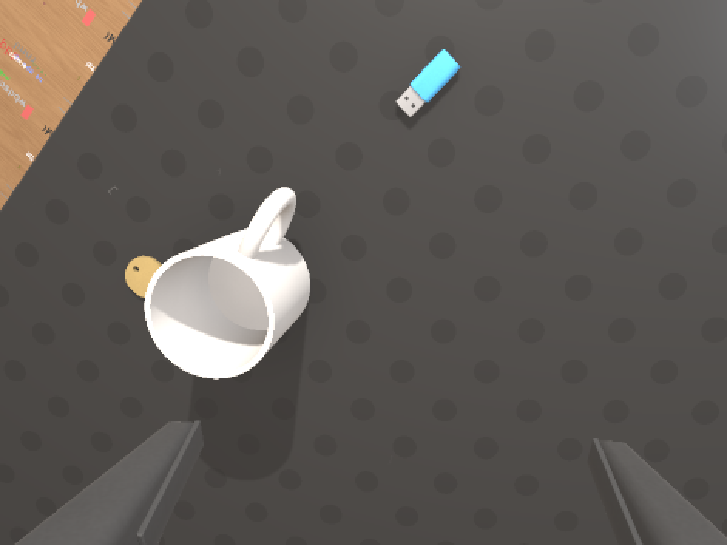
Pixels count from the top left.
1. how far till the fingertips are even with the mug
(Unit: m)
About 0.254 m.
2. How far forward must the end effector still travel before its fingertips come level with the key in m?
About 0.262 m.
3. How much does the wrist need to advance for the fingertips to be even with the USB stick in m?
About 0.270 m.
4. vertical offset, wrist-cam image, gripper line to the spot at x=127, y=50
(Unit: m)
0.041 m up.
5. Sideways and up-down adjustment to point the claw at the USB stick in m?
0.011 m right, 0.026 m up.
6. What is the remaining forward travel for the fingers to reach the spot at x=284, y=204 in m?
About 0.215 m.
